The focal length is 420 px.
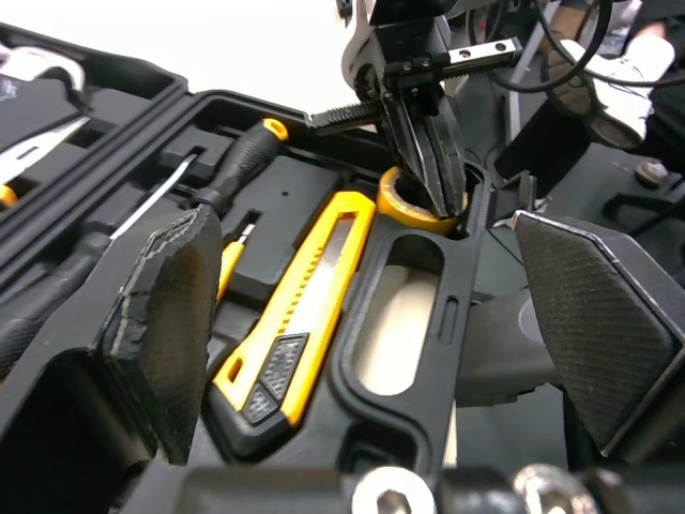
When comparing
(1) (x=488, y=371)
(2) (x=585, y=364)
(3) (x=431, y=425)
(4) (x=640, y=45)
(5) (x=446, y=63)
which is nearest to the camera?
(2) (x=585, y=364)

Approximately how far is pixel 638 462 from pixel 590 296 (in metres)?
0.026

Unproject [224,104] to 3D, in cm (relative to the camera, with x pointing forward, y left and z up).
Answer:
(27.6, 7.7, 10.1)

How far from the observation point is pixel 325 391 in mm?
176

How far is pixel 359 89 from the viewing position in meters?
0.249

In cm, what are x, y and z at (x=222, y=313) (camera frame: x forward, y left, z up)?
(20.1, 5.6, -2.7)

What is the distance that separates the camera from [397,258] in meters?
0.234

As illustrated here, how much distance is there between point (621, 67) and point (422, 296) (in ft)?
3.272

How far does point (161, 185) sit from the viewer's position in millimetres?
232

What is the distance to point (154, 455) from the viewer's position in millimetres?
65

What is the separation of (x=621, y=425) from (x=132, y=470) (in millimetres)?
76

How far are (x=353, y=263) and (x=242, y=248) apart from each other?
0.192 ft

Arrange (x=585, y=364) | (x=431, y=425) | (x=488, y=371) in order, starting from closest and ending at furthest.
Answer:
(x=585, y=364) < (x=431, y=425) < (x=488, y=371)

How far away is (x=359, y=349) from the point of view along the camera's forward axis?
7.84 inches

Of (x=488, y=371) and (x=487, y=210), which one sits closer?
(x=487, y=210)

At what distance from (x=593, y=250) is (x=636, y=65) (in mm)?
1133

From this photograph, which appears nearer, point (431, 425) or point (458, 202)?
point (431, 425)

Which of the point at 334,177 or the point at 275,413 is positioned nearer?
the point at 275,413

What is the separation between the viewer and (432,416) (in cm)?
16.5

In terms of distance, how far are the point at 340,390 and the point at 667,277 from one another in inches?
5.12

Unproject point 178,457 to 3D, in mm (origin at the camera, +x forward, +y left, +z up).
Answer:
(69, 27, -33)

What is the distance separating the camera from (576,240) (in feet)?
0.243

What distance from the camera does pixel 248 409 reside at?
0.167m
